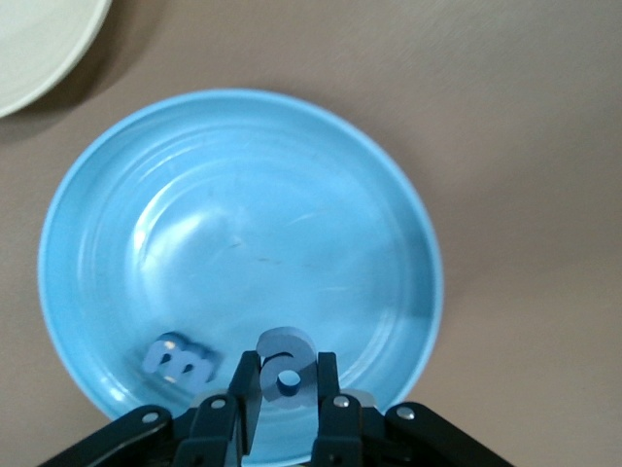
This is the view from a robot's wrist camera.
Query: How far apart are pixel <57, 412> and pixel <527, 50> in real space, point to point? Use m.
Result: About 0.337m.
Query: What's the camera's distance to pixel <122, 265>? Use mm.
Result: About 204mm.
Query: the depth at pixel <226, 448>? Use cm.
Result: About 8.9cm.
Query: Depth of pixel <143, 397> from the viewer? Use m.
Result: About 0.214m.
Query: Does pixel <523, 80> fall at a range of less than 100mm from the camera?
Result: No.
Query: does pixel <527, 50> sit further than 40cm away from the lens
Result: No.
